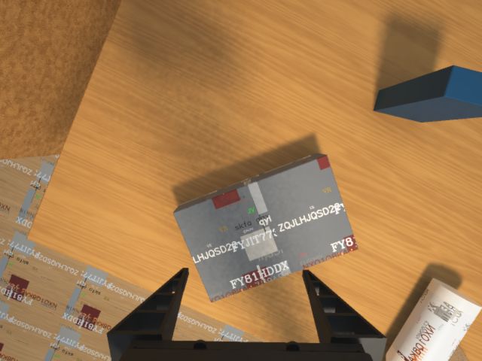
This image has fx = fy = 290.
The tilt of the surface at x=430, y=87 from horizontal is 90 degrees.
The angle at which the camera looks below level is 82 degrees.
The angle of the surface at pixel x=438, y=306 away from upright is 30 degrees.
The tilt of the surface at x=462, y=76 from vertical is 90 degrees.
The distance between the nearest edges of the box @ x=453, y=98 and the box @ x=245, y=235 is 3.6 inches.
